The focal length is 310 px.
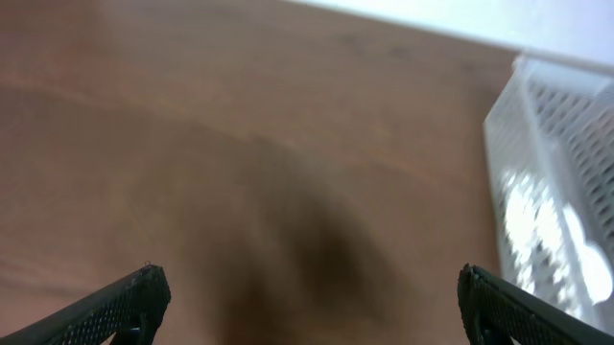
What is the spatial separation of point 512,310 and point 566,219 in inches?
8.06

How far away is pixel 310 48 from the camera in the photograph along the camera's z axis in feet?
1.528

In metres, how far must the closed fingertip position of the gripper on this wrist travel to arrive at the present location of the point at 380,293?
0.182

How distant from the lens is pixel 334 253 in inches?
10.66

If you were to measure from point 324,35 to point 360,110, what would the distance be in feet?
0.575

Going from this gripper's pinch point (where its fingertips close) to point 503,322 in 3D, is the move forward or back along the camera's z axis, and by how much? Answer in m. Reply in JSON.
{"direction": "back", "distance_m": 0.021}

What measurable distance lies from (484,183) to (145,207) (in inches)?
13.66

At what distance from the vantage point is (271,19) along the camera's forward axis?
504mm

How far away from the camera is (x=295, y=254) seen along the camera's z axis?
0.266 m

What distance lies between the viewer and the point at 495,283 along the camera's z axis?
7.9 cm

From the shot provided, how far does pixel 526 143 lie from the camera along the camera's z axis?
0.286 m

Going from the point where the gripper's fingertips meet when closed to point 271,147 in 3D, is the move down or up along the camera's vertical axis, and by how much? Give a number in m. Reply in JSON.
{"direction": "up", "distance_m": 0.062}

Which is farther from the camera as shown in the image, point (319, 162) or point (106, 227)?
point (319, 162)

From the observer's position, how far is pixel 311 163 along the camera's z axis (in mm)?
330

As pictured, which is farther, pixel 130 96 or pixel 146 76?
pixel 146 76

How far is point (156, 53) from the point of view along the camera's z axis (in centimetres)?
41.5

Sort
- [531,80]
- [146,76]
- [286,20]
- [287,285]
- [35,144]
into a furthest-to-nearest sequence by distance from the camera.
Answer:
[286,20], [146,76], [531,80], [35,144], [287,285]

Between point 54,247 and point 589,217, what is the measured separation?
0.503 meters

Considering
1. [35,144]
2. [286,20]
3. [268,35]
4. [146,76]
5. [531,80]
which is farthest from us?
[286,20]

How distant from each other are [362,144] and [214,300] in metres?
0.222

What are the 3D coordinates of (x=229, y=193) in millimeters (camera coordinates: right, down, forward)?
(-76, 19, 296)

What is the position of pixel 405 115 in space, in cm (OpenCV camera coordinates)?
(12.2, -7.4, 39.8)

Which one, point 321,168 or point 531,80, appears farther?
point 531,80

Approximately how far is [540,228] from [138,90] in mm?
427

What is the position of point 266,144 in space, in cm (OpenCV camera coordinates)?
(-4.7, -3.2, 33.9)

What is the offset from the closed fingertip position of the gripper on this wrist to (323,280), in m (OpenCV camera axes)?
(0.012, 0.054, 0.160)

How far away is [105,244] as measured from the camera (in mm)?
251
